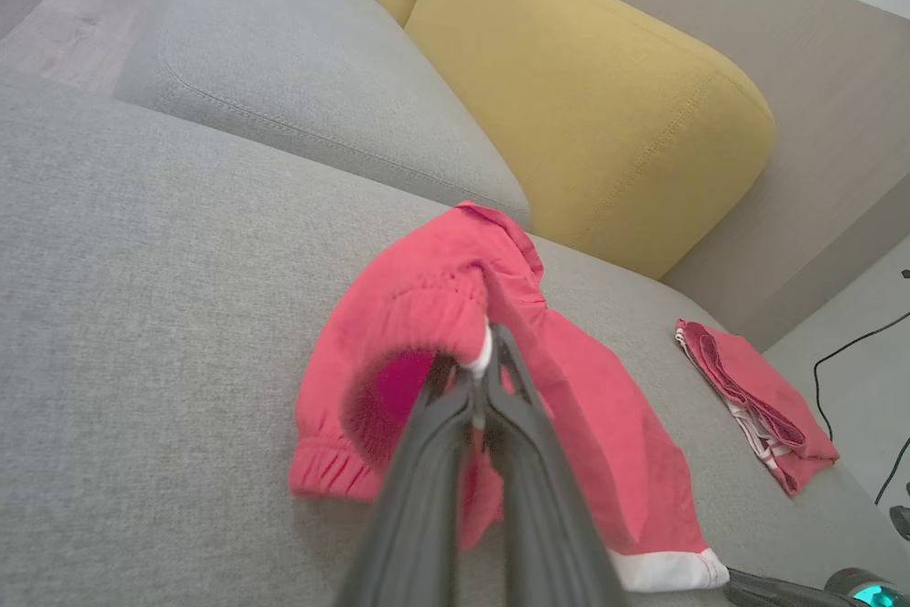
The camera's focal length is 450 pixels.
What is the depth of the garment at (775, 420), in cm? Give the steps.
Actual size ~ 17.2 cm
Endpoints: (712, 329), (813, 474)
Apparent size = sqrt((813 - 712)**2 + (474 - 329)**2) = 177 px
Depth = focal length * actual size / apparent size = 450 * 17.2 / 177 = 43.7 cm
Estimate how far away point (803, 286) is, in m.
0.807
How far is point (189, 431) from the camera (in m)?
0.160
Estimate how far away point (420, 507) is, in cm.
6.2
